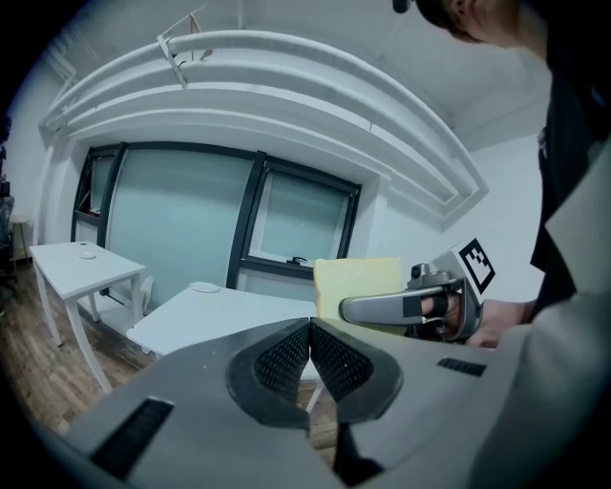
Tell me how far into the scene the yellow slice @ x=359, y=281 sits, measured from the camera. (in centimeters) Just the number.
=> 14.1
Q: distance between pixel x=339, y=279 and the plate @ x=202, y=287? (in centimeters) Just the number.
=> 91.2
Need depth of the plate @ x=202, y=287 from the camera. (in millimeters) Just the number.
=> 738
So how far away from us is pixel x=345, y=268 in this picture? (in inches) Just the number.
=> 5.8
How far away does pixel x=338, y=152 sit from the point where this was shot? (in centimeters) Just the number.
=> 88.1
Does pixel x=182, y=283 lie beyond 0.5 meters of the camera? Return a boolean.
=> True
